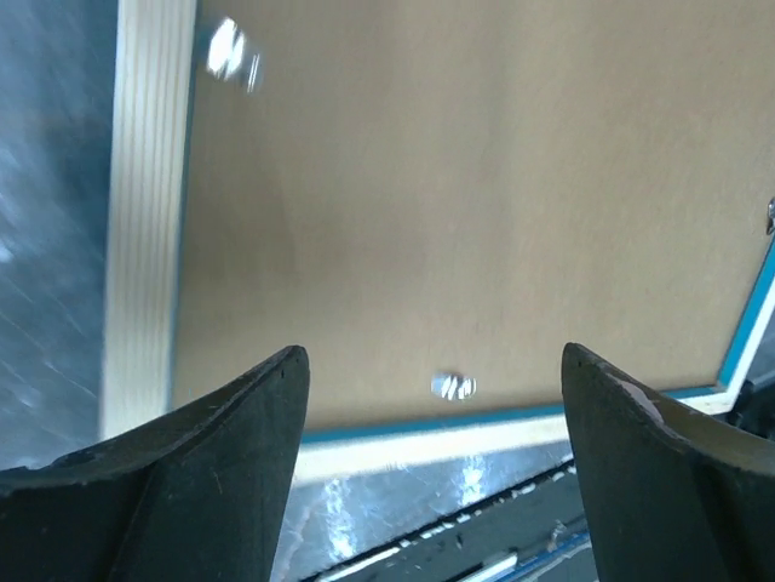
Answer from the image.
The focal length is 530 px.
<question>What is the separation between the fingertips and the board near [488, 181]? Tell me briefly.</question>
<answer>Something like 3.2 inches.</answer>
